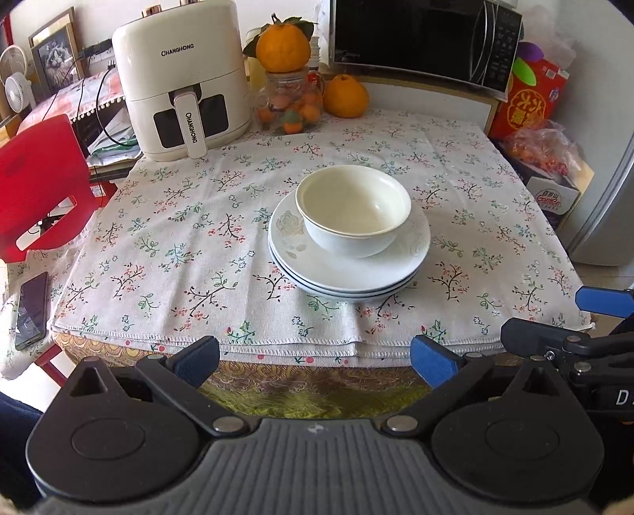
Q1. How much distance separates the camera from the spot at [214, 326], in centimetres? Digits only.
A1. 28.4

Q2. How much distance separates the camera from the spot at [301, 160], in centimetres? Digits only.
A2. 46.5

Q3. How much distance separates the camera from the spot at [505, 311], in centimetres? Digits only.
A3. 29.4

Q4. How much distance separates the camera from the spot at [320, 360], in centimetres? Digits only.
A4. 26.6

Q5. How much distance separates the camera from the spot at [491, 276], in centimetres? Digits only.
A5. 32.6

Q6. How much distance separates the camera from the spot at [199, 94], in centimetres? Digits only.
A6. 39.8

